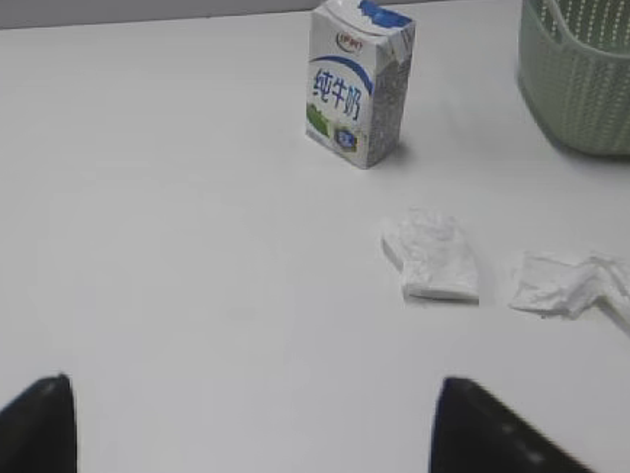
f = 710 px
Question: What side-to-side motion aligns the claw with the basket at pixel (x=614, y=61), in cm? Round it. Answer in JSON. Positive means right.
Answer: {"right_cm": 24}

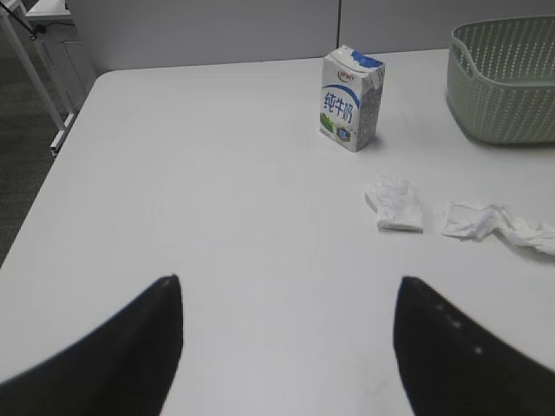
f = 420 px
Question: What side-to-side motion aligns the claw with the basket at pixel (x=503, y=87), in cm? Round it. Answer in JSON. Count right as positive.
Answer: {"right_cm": 24}

